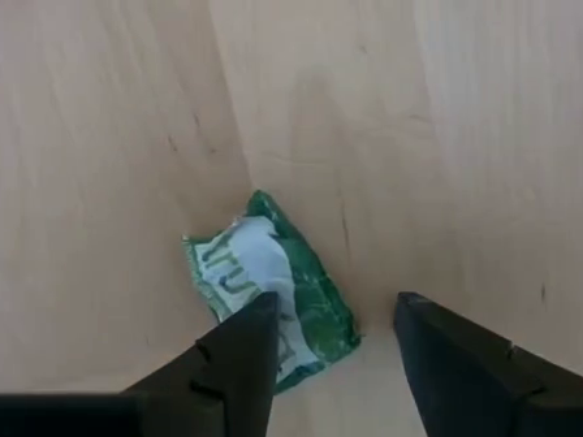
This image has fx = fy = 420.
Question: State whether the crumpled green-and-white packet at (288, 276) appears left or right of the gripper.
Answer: To line up with the crumpled green-and-white packet at (288, 276), the gripper must shift left.

